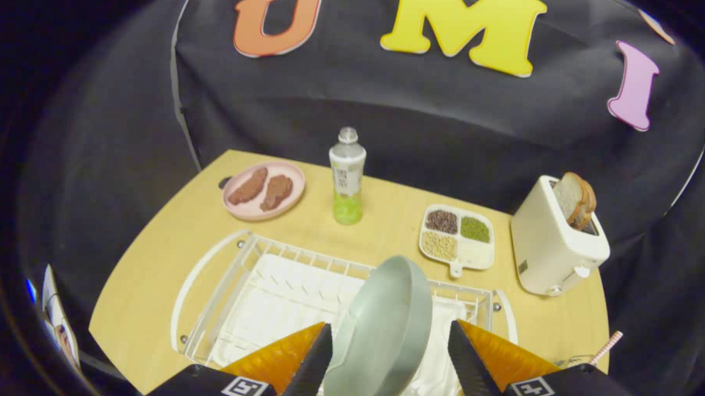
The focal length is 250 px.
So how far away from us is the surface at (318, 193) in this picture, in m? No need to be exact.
About 0.61 m from the camera.

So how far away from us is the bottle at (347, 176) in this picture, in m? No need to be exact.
About 0.43 m from the camera.

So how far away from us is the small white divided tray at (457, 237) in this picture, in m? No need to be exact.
About 0.48 m from the camera.

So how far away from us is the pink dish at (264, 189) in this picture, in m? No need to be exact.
About 0.60 m from the camera.

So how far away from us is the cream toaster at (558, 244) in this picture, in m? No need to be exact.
About 0.30 m from the camera.

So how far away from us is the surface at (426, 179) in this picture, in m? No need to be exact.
About 0.70 m from the camera.

